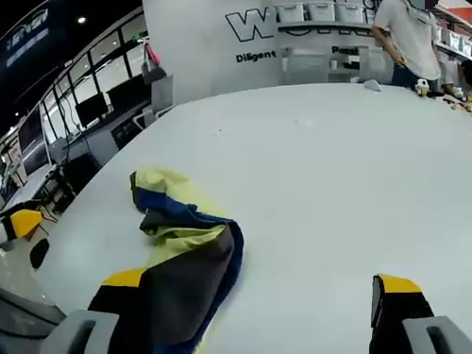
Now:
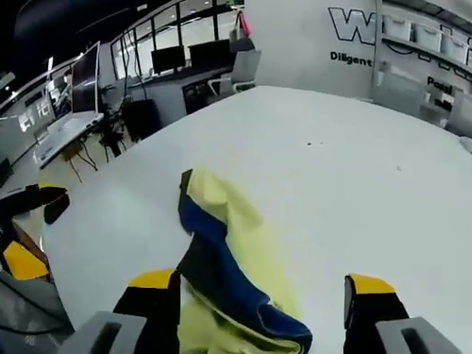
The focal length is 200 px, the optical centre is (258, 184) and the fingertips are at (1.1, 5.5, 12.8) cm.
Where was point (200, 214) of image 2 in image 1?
[148, 194]
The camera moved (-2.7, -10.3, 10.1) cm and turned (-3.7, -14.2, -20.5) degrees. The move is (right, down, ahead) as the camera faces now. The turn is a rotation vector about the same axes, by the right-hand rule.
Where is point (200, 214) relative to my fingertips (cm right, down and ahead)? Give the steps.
Match in image 1: (148, 194)
Lens distortion: too large to triangulate
Depth by eye ≈ 26.9 cm
Right of the camera ≈ -8.1 cm
Down from the camera ≈ 4.2 cm
Offset = (right, down, depth) - fingertips = (-8.1, 4.2, 26.9) - (1.1, 5.5, 12.8) = (-9.2, -1.3, 14.1) cm
Is that point where the fingertips would close? no
